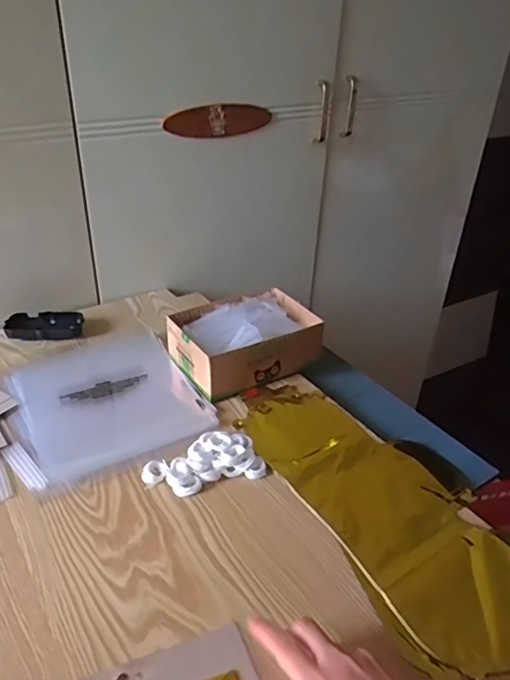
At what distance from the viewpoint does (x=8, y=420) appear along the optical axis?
25.49 inches

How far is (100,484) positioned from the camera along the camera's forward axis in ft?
1.867

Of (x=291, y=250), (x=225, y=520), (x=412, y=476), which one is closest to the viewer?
(x=225, y=520)

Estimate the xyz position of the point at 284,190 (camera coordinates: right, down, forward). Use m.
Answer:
(0.056, -0.287, 1.023)

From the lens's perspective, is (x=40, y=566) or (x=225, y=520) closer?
(x=40, y=566)

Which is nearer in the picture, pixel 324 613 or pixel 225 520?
pixel 324 613

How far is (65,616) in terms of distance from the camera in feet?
1.471

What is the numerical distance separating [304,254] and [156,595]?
2.581ft

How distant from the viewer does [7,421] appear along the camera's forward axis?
64.3 centimetres

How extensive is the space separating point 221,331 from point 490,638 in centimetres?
44.1

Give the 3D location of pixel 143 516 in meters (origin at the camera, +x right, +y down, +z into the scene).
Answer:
(-0.113, 0.179, 0.538)

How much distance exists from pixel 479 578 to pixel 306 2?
95.7cm

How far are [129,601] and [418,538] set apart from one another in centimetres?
28.0

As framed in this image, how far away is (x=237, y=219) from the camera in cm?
99.5

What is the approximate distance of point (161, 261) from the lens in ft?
3.126

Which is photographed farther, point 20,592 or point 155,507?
point 155,507

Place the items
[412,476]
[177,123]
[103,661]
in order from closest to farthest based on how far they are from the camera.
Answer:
[103,661] → [412,476] → [177,123]

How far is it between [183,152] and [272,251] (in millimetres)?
278

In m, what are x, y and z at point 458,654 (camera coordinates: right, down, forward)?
(0.166, 0.257, 0.438)

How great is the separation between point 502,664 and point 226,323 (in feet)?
1.548

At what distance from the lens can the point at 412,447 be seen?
2.180 ft

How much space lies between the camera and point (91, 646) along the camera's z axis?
427 millimetres

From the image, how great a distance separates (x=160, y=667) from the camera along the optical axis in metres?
0.416
